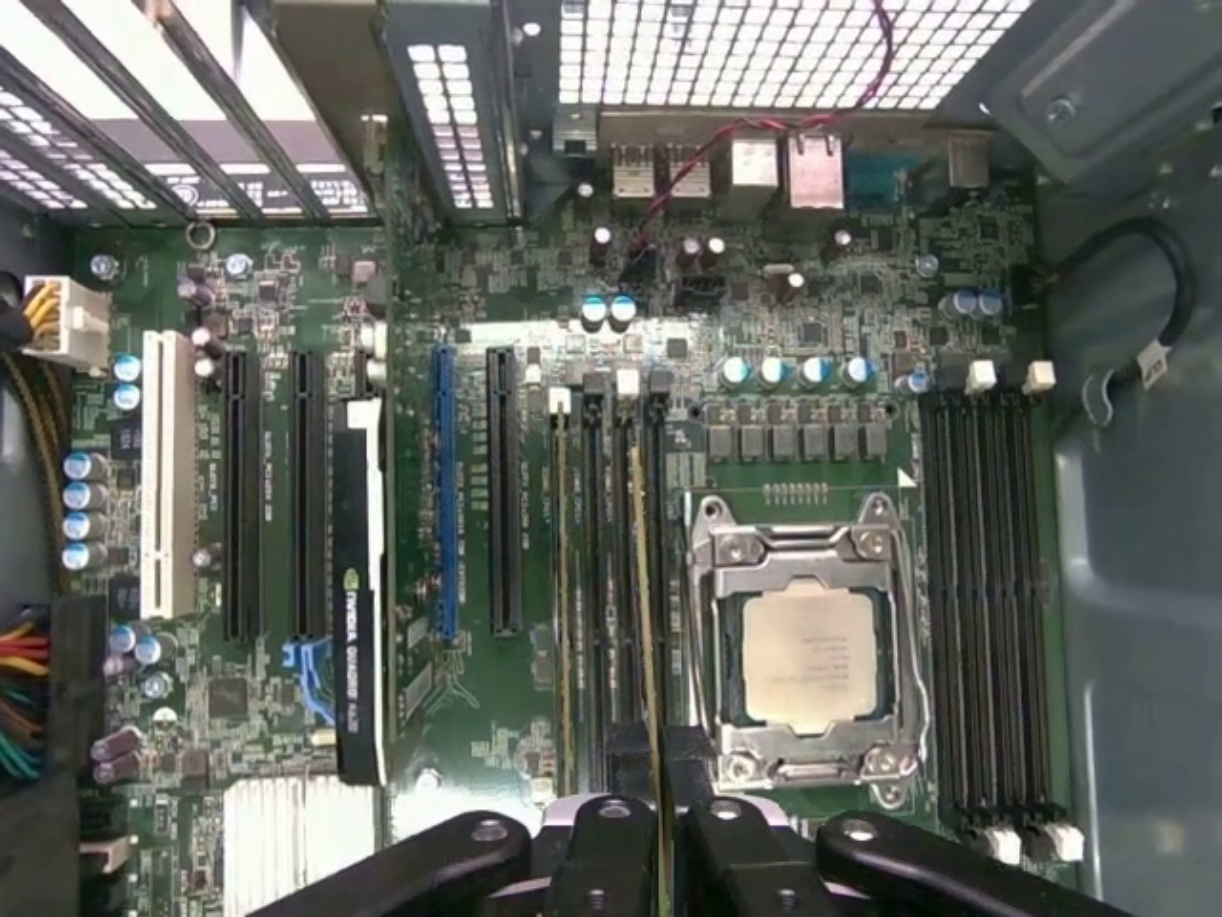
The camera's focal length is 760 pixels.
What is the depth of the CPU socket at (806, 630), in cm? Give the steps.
Actual size ~ 8.3 cm
Endpoints: (806, 525), (808, 786)
Apparent size = sqrt((808 - 806)**2 + (786 - 525)**2) = 261 px
Depth = focal length * actual size / apparent size = 760 * 8.3 / 261 = 24.2 cm
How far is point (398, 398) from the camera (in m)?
0.18
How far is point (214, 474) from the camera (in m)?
0.24
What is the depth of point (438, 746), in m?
0.24
